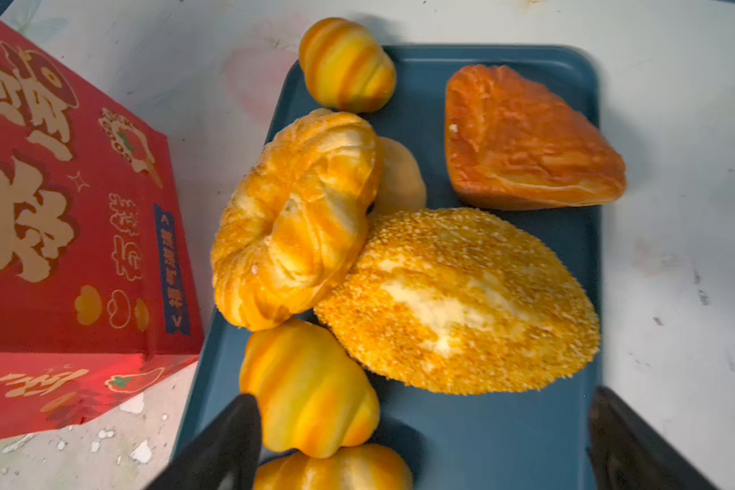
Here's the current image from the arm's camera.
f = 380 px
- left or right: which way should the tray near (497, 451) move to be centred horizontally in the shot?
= left
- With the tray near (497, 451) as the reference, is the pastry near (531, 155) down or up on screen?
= up
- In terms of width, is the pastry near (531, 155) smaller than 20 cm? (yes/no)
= yes
